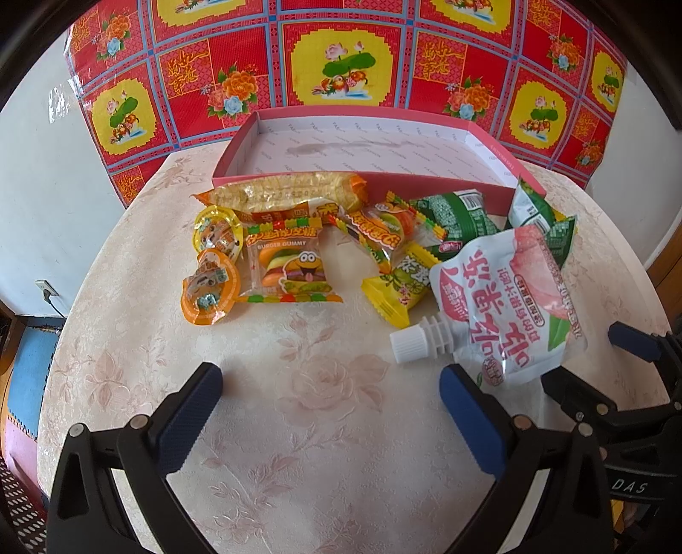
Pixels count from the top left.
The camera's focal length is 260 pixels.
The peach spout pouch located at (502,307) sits 98 mm from the camera.
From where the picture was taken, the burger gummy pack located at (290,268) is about 121 mm away.
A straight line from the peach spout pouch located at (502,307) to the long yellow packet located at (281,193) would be 126 mm long.
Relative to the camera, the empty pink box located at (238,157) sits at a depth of 207 mm.
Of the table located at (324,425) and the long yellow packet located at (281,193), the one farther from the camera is the long yellow packet.
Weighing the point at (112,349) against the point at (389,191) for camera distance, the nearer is the point at (112,349).
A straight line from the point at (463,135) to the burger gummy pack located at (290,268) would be 318 mm long.
